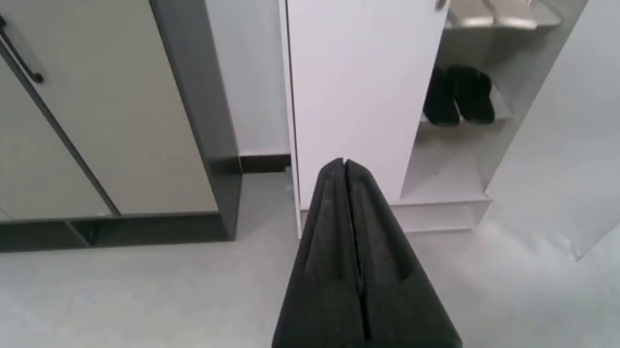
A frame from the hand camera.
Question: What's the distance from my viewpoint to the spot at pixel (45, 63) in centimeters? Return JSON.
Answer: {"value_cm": 61.5}

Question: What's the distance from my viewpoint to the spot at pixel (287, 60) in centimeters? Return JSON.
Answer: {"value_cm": 62.0}

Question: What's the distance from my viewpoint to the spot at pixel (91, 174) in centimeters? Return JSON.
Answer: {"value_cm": 80.7}

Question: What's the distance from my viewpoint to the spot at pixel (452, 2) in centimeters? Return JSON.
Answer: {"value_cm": 69.5}

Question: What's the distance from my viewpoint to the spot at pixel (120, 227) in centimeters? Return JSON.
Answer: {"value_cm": 103.6}

